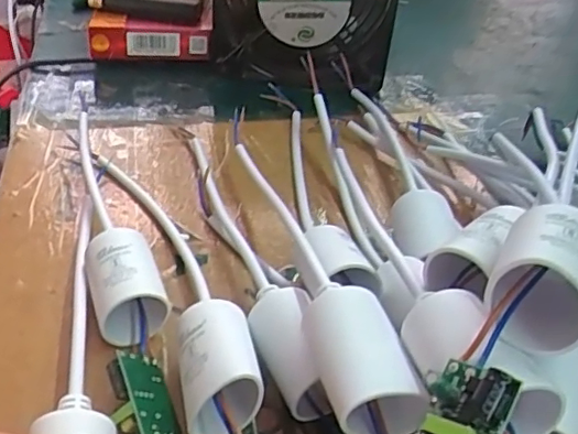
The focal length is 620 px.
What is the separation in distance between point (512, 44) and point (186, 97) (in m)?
0.276

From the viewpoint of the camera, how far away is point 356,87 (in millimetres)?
417

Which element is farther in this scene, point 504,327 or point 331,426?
point 331,426

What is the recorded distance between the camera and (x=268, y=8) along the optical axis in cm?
40.2

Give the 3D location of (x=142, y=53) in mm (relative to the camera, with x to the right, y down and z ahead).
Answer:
(-103, -115, 435)

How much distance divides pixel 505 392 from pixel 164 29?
358 millimetres

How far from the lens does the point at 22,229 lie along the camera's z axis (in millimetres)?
302

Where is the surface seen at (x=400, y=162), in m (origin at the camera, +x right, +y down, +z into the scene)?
(0.064, -0.032, 0.364)

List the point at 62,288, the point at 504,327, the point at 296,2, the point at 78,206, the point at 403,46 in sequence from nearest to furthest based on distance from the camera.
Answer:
the point at 504,327 < the point at 62,288 < the point at 78,206 < the point at 296,2 < the point at 403,46

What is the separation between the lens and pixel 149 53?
17.03 inches

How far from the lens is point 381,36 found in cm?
43.1

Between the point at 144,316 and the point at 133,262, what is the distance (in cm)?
2.2

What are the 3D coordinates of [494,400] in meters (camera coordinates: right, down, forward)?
(0.049, 0.043, 0.149)

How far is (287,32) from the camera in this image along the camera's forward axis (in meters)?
0.414

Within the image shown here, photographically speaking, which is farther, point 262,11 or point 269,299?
point 262,11

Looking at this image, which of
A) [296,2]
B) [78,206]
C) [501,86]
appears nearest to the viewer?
[78,206]

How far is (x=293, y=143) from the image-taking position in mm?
372

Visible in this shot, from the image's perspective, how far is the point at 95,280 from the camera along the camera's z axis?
0.803 feet

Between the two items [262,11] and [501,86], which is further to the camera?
[501,86]

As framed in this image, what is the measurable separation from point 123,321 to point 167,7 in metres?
0.277

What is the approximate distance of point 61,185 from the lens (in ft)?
1.069

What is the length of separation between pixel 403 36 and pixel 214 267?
0.306 metres

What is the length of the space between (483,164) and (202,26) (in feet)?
0.737
